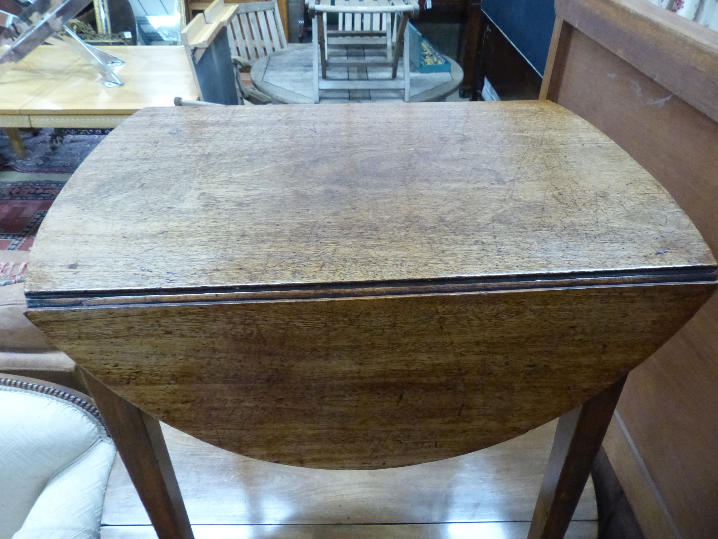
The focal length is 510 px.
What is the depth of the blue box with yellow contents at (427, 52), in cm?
271.5
